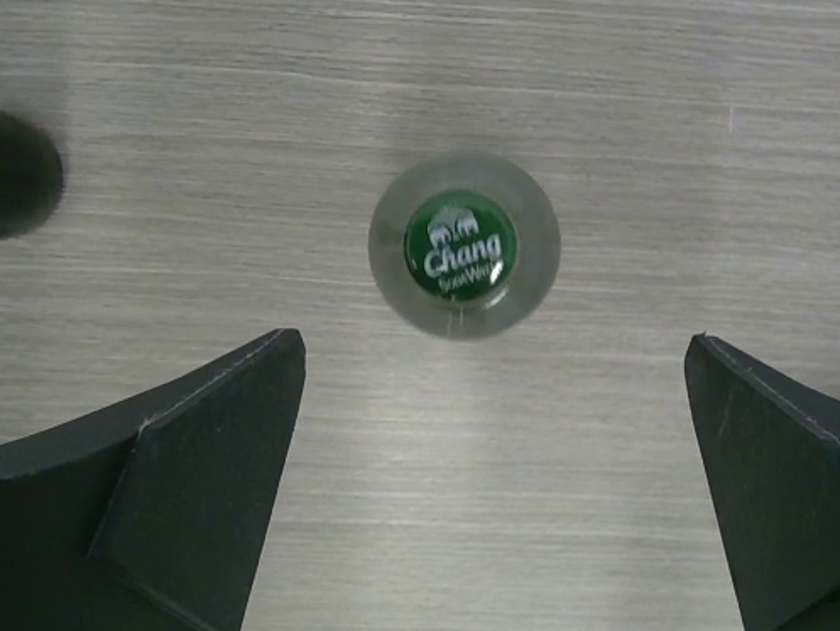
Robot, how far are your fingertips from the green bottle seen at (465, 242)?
2.5 centimetres
